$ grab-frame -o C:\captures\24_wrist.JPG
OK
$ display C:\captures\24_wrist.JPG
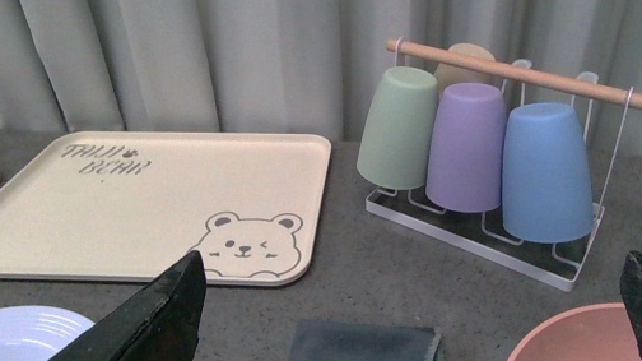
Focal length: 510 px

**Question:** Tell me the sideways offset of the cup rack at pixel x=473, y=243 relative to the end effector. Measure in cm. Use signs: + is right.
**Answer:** +10.2

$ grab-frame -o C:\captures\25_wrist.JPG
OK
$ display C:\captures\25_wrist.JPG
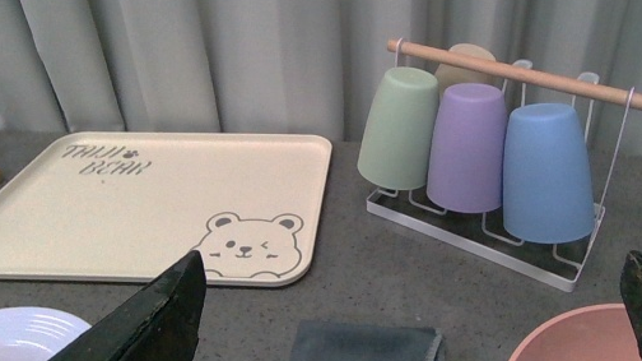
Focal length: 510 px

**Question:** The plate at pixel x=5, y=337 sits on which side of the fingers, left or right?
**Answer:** left

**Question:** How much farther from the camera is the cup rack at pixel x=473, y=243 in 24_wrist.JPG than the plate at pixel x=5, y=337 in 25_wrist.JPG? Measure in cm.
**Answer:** 12.3

